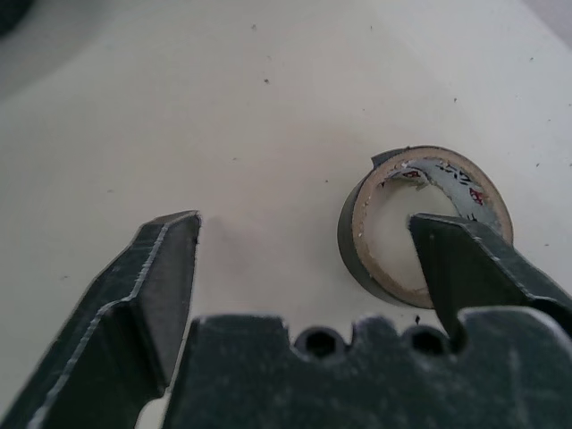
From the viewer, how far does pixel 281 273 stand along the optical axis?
0.376ft

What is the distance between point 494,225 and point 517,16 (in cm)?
10.5

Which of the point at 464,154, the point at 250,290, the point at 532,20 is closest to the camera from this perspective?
the point at 250,290

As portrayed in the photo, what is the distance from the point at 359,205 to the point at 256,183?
1.43 inches

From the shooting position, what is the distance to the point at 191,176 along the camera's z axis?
0.119 metres

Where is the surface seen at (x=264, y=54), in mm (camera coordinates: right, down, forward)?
(-8, -62, 135)

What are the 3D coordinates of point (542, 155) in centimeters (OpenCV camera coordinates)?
(10.1, -2.4, 13.9)

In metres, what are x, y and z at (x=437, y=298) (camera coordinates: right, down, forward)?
(0.040, 0.022, 0.092)

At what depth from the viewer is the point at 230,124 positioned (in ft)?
0.414

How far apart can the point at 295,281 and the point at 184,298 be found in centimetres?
4.0

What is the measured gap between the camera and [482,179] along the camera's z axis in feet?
0.382

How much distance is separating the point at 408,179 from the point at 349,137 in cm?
2.6

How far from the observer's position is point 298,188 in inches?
4.83

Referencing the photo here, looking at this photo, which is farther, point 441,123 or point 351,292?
point 441,123

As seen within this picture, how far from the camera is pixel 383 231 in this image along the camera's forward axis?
122 millimetres

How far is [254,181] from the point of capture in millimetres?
122

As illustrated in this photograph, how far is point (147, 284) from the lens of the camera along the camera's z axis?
0.209 feet

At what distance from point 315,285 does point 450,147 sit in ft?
0.244

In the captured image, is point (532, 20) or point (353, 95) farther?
point (532, 20)

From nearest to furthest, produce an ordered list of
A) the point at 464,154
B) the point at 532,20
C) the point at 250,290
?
the point at 250,290 < the point at 464,154 < the point at 532,20

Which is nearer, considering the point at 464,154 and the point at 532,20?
the point at 464,154

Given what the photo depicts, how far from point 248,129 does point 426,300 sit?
8.1 cm

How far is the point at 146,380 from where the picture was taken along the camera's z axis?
6.7 cm
